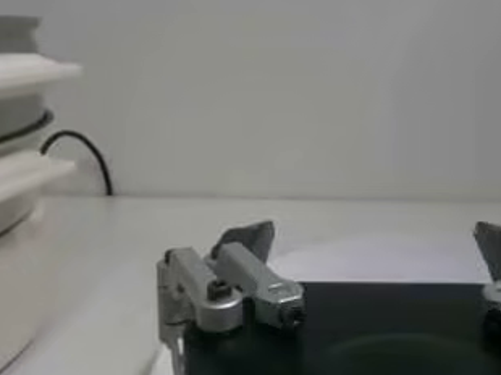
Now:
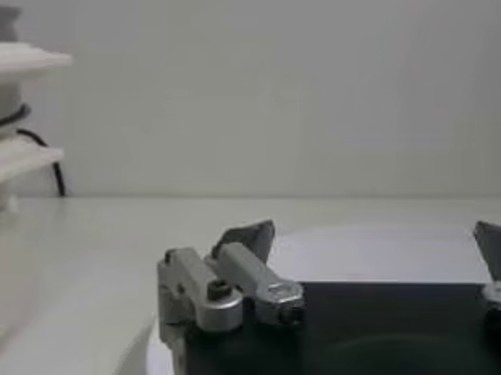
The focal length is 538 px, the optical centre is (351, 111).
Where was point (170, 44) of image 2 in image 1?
[208, 42]
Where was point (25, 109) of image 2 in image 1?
[47, 116]
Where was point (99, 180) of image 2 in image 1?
[142, 178]
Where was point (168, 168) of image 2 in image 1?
[209, 167]
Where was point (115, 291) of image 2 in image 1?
[140, 300]
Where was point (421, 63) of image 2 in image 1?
[468, 58]
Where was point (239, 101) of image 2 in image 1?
[278, 99]
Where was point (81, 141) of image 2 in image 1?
[123, 139]
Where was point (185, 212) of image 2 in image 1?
[222, 213]
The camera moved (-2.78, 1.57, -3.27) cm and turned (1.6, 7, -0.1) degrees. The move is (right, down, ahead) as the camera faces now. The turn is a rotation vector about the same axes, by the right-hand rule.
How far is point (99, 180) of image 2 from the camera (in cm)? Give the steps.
Same point in image 1: (142, 178)
Lens distortion: small
With the camera's turn undone = (142, 178) rotated by (-1.6, -7, 0.1) degrees = (61, 197)
Shift in x = 61 − 99 = -38 px
Pixels from centre = 61 − 351 = -290 px
Depth = (focal length × move right − pixels from centre × move ahead) / shift = (538 × (-2.78) − (-290) × (-3.27)) / (-38) = (-1495.64 − 948.3) / (-38) = -2443.94 / (-38) = 64.3 cm
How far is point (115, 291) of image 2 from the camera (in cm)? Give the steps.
Same point in image 1: (140, 300)
Lens distortion: small
With the camera's turn undone = (140, 300) rotated by (-1.6, -7, 0.1) degrees = (57, 328)
Shift in x = 57 − 115 = -58 px
Pixels from centre = 57 − 351 = -294 px
Depth = (focal length × move right − pixels from centre × move ahead) / shift = (538 × (-2.78) − (-294) × (-3.27)) / (-58) = (-1495.64 − 961.38) / (-58) = -2457.02 / (-58) = 42.4 cm
